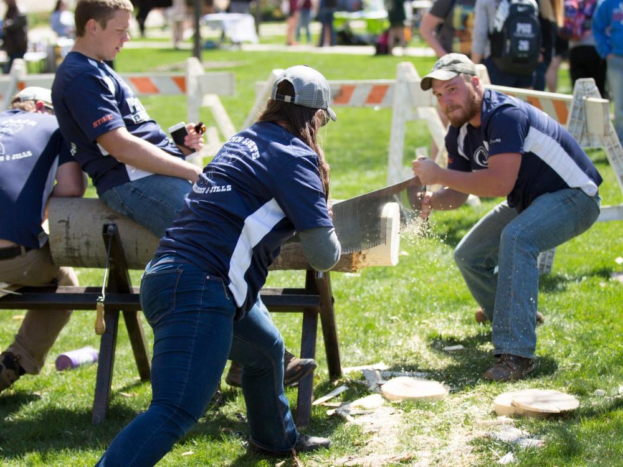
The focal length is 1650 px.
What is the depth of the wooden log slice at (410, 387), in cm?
878.9
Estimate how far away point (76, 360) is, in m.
10.641
